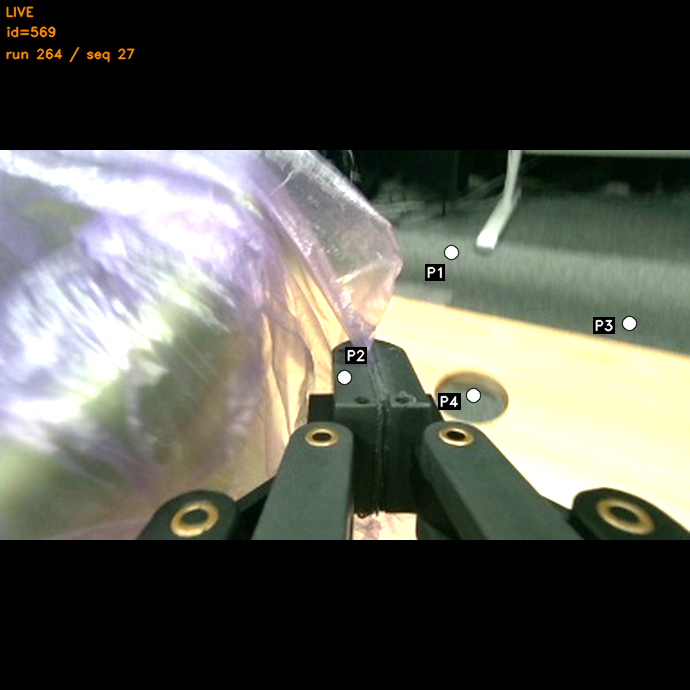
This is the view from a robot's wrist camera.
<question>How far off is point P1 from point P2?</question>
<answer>155.9cm</answer>
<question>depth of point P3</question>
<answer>118.7cm</answer>
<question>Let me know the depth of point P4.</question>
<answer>28.7cm</answer>
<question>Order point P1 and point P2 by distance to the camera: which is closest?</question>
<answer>Point P2</answer>
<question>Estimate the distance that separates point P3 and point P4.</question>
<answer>117.3cm</answer>
